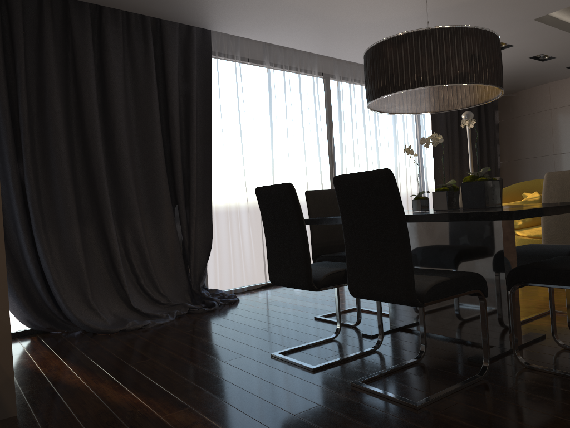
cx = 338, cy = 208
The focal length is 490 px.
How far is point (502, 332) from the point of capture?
2602mm

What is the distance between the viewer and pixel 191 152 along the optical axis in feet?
14.9

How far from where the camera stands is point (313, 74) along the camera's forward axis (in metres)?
5.87

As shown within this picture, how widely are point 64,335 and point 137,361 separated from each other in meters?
1.22

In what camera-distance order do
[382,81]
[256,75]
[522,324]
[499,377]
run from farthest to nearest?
1. [256,75]
2. [522,324]
3. [382,81]
4. [499,377]

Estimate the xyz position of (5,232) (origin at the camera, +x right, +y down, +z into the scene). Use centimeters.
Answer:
(-245, 17, 360)

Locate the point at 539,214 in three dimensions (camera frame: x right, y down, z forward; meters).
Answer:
(0.87, 0.02, 2.13)

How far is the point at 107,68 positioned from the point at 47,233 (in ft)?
4.63

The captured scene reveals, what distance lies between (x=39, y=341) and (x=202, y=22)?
2.85 meters

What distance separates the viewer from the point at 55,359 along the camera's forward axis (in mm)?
3028

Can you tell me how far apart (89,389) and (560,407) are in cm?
218

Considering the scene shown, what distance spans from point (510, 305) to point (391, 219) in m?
0.84

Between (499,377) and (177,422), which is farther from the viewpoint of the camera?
(499,377)

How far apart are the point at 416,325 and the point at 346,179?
1.37 metres

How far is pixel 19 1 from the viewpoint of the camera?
358 cm

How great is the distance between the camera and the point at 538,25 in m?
4.91

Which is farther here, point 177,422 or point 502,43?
point 502,43

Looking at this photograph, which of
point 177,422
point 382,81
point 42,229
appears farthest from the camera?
point 42,229

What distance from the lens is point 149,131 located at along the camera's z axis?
426cm

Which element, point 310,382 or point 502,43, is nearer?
point 310,382

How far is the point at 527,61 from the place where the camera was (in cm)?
623

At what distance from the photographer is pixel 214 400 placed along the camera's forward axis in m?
2.19

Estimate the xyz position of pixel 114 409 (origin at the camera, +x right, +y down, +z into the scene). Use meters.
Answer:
(-0.99, 0.88, 2.16)
